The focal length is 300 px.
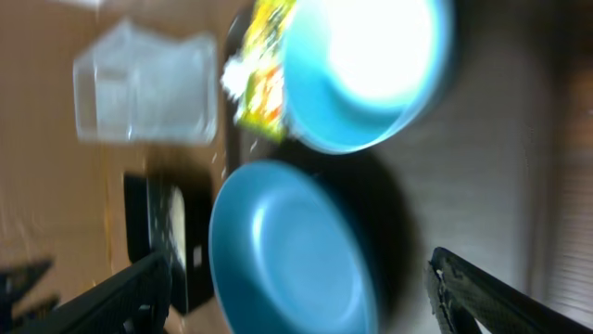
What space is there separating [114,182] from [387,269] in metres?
0.77

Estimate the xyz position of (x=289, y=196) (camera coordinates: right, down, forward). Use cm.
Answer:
(-0.4, 3.0, 30.0)

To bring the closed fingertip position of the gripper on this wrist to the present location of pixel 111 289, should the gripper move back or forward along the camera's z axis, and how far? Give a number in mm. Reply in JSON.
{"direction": "back", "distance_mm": 23}

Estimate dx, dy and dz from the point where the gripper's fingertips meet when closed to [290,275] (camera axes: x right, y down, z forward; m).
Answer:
(-0.003, 0.078, 0.214)

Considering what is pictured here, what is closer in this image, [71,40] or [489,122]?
[489,122]

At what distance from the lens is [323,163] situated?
26.7 cm

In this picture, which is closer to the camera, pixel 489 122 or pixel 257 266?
pixel 489 122

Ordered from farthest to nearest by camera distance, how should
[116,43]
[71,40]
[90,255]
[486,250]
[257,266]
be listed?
[90,255] → [71,40] → [116,43] → [257,266] → [486,250]

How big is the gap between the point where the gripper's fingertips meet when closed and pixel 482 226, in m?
0.14

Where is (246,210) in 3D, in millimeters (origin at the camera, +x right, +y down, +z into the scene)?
(-51, 49, 330)

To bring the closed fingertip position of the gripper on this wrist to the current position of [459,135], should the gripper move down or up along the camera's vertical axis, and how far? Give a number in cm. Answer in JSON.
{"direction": "up", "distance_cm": 5.3}

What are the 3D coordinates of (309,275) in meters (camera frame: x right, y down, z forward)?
(0.015, 0.105, 0.289)

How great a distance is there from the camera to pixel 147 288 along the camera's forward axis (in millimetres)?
79

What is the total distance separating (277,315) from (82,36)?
34.71 inches

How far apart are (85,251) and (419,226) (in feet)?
3.09

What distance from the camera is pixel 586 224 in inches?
5.89

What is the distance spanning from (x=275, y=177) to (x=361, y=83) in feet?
0.39

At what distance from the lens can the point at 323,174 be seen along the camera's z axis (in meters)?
0.27

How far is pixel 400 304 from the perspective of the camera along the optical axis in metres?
0.22

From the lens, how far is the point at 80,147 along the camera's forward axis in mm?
810

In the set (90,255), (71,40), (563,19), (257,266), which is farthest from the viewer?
(90,255)

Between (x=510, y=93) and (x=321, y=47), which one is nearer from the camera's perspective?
(x=510, y=93)

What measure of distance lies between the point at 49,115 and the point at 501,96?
95.5 centimetres

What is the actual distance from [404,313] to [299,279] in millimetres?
109

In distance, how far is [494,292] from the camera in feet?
0.21

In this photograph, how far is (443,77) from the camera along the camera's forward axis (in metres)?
0.19

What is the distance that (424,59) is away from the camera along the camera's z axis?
197 mm
